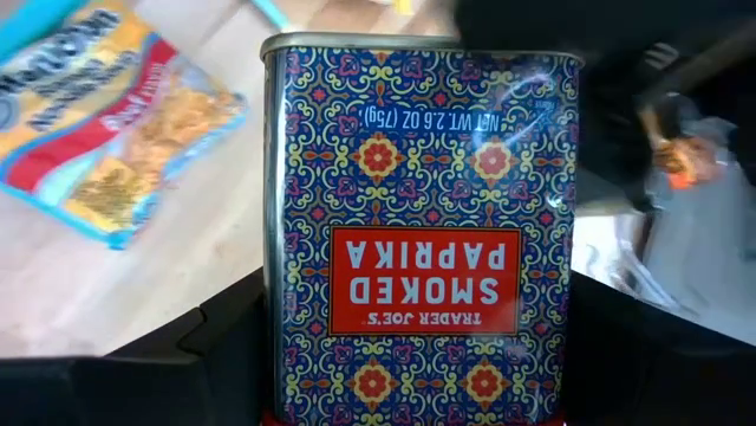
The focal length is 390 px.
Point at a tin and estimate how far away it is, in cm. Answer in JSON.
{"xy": [421, 130], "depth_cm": 7.1}
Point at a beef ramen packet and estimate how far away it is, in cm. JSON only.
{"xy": [113, 110], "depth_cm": 21.5}
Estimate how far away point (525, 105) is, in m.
0.071
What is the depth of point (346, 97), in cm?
7.0
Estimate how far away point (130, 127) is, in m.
0.216
